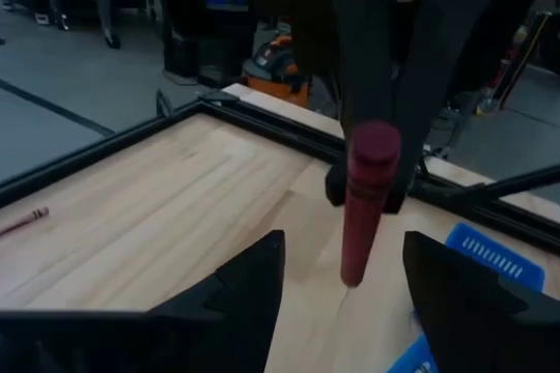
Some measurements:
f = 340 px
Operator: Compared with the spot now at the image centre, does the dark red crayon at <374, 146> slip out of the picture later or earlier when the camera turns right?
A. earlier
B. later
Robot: B
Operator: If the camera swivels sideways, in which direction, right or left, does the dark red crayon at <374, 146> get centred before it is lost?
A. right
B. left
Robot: A
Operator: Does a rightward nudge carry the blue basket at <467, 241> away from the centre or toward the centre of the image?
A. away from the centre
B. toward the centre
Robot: A
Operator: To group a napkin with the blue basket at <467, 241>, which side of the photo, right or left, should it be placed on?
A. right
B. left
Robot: A
